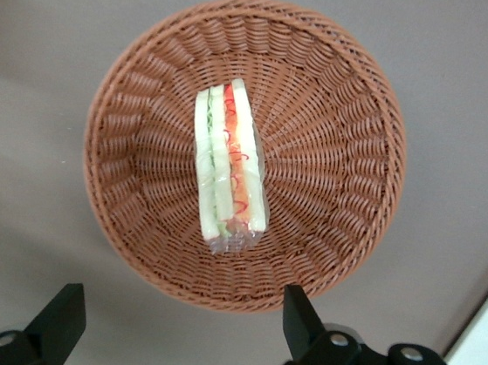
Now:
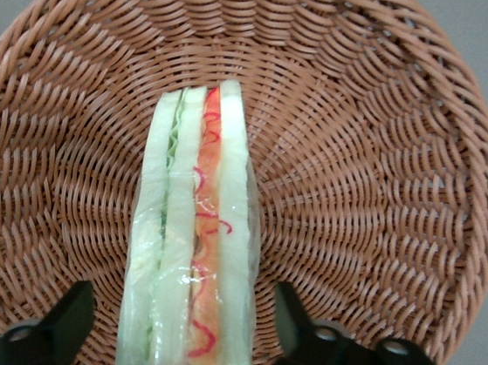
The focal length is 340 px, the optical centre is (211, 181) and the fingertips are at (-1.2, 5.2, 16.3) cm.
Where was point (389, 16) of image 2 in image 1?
[320, 32]
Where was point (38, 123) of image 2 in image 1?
[126, 120]
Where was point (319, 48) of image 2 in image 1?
[287, 51]
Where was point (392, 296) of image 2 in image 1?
[355, 198]
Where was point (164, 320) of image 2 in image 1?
[221, 201]
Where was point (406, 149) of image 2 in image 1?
[349, 104]
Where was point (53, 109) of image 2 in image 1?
[133, 111]
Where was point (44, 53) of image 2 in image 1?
[130, 79]
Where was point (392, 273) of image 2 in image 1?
[354, 184]
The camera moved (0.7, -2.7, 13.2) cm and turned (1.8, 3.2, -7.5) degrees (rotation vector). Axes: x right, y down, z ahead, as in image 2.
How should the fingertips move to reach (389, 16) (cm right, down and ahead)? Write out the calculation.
In image 1: (320, 32)
Lens distortion: small
Without the rotation = (320, 32) rotated by (-1.8, -3.2, 7.5) degrees = (315, 61)
Disparity in x = 315 − 389 = -74 px
Pixels from centre = 315 − 211 = 104 px
Depth = (focal length × move right − pixels from centre × move ahead) ÷ disparity = (340 × 0.7 − 104 × 13.2) ÷ (-74) = (238 − 1372.8) ÷ (-74) = -1134.8 ÷ (-74) = 15.3 cm
Right of the camera = (x − centre x) × depth ÷ focal length = (389 − 211) × 15.3 ÷ 340 = 8.0 cm
Down from the camera = (y − centre y) × depth ÷ focal length = (16 − 181) × 15.3 ÷ 340 = -7.4 cm
Offset = (right, down, depth) − fingertips = (8.0, -7.4, 15.3) − (-1.2, 5.2, 16.3) = (9.2, -12.6, -1.0) cm
Between the fingers? no
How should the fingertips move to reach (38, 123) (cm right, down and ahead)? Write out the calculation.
In image 1: (126, 120)
Lens distortion: small
Without the rotation = (126, 120) rotated by (-1.8, -3.2, 7.5) degrees = (114, 118)
Disparity in x = 114 − 38 = 76 px
Pixels from centre = 114 − 211 = -97 px
Depth = (focal length × move right − pixels from centre × move ahead) ÷ disparity = (340 × 0.7 − (-97) × 13.2) ÷ 76 = (238 − (-1280.4)) ÷ 76 = 1518.4 ÷ 76 = 20.0 cm
Right of the camera ≈ -10.3 cm
Down from the camera ≈ -3.5 cm
Offset = (right, down, depth) − fingertips = (-10.3, -3.5, 20.0) − (-1.2, 5.2, 16.3) = (-9.1, -8.7, 3.7) cm
Between the fingers? no
